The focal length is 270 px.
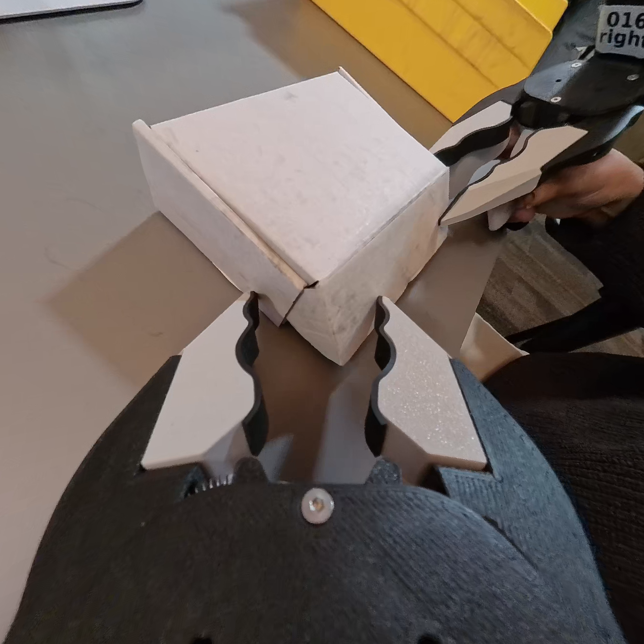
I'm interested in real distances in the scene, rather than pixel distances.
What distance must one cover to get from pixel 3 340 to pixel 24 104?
0.147 meters

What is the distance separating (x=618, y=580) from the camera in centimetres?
14.5

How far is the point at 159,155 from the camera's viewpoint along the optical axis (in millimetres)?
120

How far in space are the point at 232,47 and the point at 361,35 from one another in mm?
179

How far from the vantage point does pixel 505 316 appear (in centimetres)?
140.1

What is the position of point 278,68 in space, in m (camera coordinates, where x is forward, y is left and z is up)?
(0.259, 0.042, 0.243)

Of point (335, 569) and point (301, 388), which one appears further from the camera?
point (301, 388)

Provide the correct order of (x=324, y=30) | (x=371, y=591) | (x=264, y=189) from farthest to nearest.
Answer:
(x=324, y=30) → (x=264, y=189) → (x=371, y=591)

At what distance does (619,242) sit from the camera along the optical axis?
28.7 cm

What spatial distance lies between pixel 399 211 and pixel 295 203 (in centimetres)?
5.6

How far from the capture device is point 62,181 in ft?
0.497

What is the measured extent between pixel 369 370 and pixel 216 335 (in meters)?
0.107

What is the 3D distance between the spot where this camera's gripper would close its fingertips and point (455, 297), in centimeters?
13.9

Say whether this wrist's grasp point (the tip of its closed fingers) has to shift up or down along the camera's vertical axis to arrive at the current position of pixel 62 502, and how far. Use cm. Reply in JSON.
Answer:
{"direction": "down", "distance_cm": 5.1}

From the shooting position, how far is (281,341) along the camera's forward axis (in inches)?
6.41

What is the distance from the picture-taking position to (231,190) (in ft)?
0.389

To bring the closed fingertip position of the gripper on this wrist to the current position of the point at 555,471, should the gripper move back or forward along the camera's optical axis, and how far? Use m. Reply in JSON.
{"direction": "forward", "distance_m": 0.038}

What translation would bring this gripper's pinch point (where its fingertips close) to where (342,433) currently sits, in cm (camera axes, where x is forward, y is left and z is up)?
(0.3, -1.2, -7.8)

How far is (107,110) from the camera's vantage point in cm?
17.8

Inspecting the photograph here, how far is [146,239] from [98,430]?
10.2 cm

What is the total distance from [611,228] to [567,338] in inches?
6.81

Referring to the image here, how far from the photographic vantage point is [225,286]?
16.3cm

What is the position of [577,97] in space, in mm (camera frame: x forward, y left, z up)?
(187, -177, 155)

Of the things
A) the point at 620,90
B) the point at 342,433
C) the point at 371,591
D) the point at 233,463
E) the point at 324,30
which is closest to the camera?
the point at 371,591

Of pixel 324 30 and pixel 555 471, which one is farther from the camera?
pixel 324 30

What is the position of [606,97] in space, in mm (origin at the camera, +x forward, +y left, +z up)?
(179, -189, 148)

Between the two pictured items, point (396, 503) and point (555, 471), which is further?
point (555, 471)
